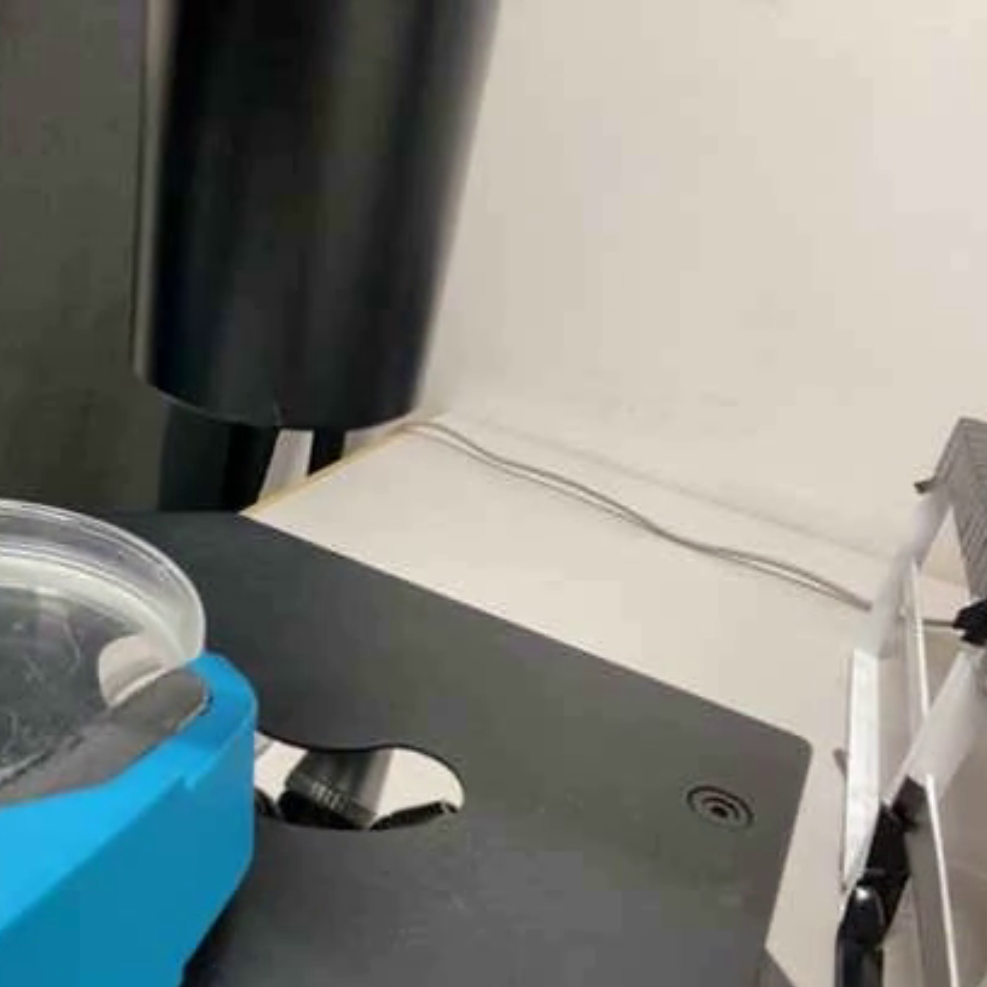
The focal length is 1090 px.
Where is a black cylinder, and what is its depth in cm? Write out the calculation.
Pixel: (306, 134)
Edge pixels: (144, 204), (453, 216)
Apparent size = √((453 − 144)² + (216 − 204)²) = 309 px
Physical size ≈ 4.4 cm
Depth = focal length × physical size ÷ apparent size = 1090 × 4.4 ÷ 309 = 15.5 cm
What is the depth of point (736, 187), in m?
0.76
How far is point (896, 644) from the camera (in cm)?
53.2
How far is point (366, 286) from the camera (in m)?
0.15
